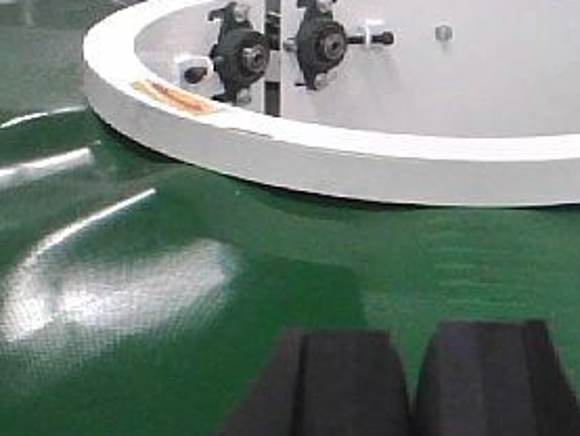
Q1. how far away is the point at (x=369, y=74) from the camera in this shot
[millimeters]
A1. 1116 millimeters.

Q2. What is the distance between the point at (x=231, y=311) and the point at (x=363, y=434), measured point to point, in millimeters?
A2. 399 millimeters.

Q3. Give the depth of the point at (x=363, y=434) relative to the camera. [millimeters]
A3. 100 millimeters.

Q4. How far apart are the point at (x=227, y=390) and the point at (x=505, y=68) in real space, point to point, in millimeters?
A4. 760 millimeters.

